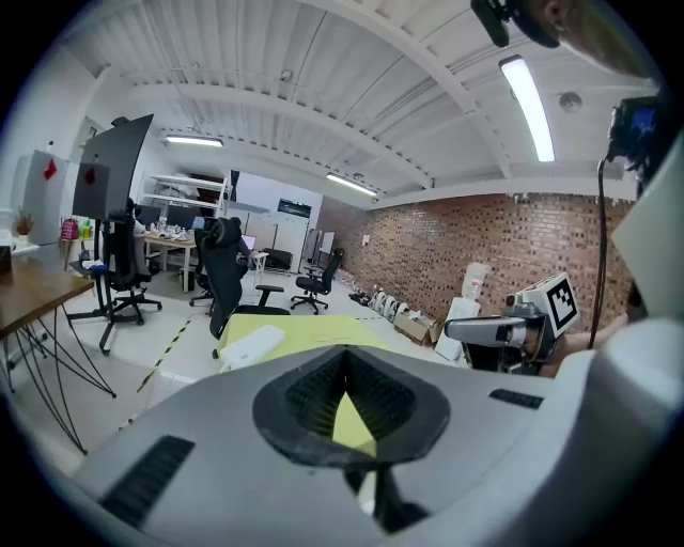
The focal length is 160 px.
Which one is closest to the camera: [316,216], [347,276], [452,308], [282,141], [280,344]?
[280,344]

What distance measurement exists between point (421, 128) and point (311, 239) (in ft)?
18.743

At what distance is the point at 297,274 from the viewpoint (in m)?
4.556

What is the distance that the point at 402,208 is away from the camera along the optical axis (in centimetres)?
336.3

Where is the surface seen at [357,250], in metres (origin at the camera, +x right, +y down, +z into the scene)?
(0.455, -0.463, 4.713)

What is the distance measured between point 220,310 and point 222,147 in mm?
3764

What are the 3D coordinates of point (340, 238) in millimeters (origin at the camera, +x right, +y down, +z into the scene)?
(-61, -1014, 5886)

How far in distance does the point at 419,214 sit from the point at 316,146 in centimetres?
233.7

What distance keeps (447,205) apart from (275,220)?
421.1 centimetres

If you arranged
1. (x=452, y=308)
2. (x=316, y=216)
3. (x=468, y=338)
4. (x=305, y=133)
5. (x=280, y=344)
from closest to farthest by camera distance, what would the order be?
(x=468, y=338), (x=280, y=344), (x=452, y=308), (x=305, y=133), (x=316, y=216)

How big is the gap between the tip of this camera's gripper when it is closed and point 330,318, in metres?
0.715

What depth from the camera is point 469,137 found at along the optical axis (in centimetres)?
136.9

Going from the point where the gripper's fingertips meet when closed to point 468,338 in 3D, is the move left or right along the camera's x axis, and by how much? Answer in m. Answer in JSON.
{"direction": "right", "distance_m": 0.144}

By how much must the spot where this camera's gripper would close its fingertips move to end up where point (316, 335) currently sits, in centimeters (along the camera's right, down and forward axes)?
(-10.8, 22.6, 49.8)

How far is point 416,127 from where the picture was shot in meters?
1.591

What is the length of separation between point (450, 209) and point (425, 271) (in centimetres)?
114.1

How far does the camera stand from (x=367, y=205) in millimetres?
4405

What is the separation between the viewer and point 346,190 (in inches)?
158.63

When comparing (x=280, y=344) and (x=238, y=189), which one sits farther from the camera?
(x=238, y=189)

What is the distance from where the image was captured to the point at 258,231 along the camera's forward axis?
423.1 cm

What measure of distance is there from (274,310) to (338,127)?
2409 millimetres

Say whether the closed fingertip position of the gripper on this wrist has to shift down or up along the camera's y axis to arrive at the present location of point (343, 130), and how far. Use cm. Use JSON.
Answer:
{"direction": "up", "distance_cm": 194.1}

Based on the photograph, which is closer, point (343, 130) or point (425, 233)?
point (343, 130)

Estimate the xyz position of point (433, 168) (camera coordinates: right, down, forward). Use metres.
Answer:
(1.603, -1.722, 2.356)

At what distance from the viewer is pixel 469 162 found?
1830 millimetres

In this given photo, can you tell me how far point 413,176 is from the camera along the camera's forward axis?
251.4cm

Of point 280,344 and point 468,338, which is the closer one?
point 468,338
